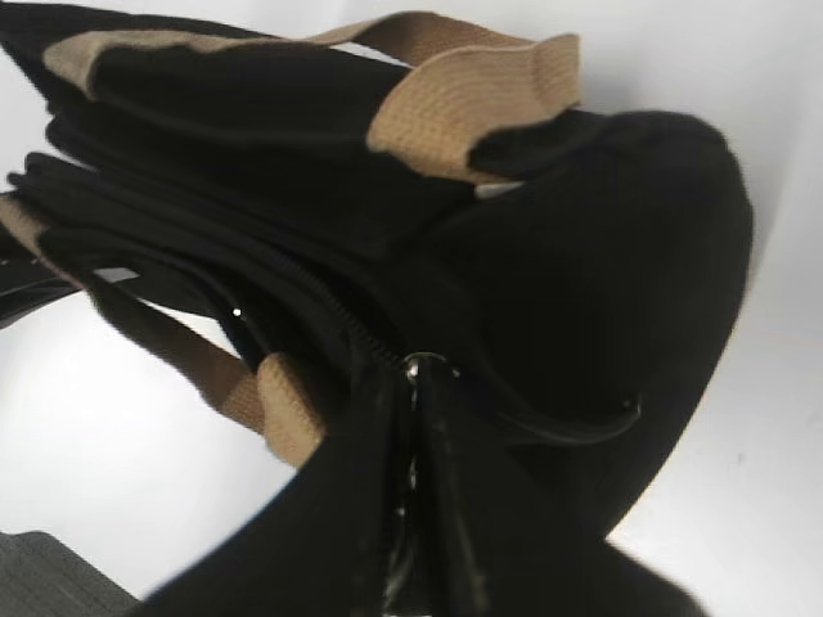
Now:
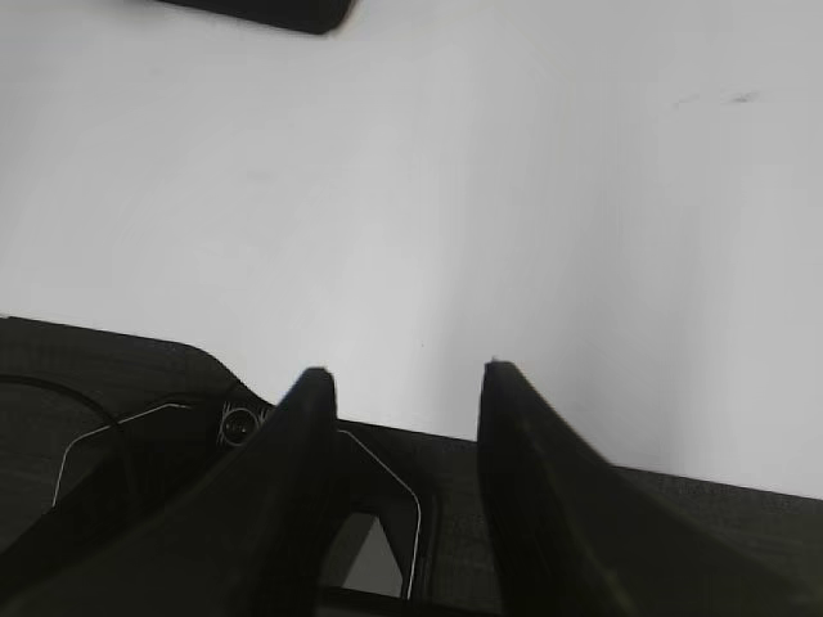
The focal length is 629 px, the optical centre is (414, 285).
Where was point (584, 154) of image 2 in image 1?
out of view
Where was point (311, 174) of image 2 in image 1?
out of view
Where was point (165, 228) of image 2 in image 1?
out of view
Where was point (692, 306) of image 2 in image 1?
out of view
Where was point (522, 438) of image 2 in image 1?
on the gripper
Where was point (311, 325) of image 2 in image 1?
out of view
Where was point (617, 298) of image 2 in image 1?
out of view
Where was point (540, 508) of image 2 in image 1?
on the gripper
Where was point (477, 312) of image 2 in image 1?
out of view
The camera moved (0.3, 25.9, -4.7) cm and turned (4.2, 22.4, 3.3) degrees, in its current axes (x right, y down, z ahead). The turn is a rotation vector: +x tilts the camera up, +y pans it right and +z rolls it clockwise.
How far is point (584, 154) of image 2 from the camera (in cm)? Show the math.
Same point in image 1: out of view, so can't triangulate
Depth by eye: about 30.7 cm
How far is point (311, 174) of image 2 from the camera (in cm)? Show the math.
Same point in image 1: out of view, so can't triangulate
Depth by eye: about 32.1 cm
